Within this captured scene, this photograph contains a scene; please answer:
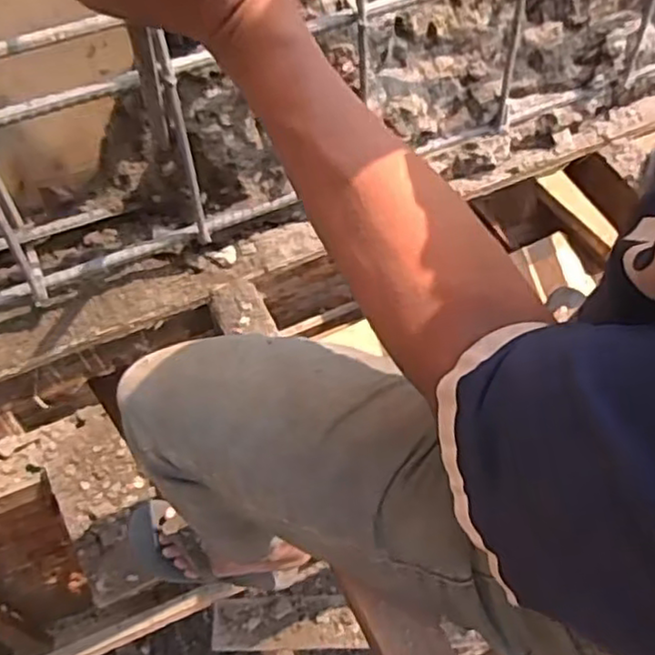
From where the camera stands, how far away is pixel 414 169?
0.33 meters

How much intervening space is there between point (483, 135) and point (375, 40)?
15.4cm

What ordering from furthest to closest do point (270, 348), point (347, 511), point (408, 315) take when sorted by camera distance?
point (270, 348) → point (347, 511) → point (408, 315)

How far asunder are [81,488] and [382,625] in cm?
136.7

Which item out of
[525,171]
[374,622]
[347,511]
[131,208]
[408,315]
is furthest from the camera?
[525,171]

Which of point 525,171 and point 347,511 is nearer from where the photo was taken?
point 347,511

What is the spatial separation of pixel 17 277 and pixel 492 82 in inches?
19.82

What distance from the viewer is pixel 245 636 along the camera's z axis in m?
1.52

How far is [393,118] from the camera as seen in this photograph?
0.67 m

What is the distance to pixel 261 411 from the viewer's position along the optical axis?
0.48 m

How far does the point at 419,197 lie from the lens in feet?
1.07

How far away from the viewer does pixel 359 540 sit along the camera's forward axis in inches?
16.88

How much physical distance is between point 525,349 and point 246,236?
44.8 centimetres

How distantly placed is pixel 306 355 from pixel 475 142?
1.120ft

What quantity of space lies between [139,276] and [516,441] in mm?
502

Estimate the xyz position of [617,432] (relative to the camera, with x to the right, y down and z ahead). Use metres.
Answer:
(0.093, 0.034, 0.211)

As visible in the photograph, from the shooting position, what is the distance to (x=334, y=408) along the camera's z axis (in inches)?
18.31

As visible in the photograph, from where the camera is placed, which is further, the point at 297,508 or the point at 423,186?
the point at 297,508

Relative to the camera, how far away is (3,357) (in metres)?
0.62

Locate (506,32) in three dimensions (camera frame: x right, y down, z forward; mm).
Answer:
(179, -290, 700)

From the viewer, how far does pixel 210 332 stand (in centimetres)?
71.6

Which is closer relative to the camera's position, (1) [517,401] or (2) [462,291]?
(1) [517,401]

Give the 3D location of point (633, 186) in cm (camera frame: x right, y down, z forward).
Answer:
(33.3, -15.0, 74.1)
